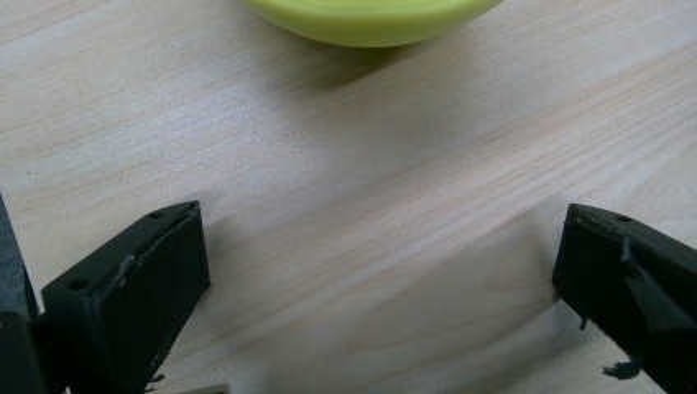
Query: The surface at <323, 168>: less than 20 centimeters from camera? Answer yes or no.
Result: Yes.
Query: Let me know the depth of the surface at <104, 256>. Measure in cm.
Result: 6.3
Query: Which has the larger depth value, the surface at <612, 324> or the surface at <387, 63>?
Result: surface at <387, 63>
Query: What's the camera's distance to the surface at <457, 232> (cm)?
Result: 9.9
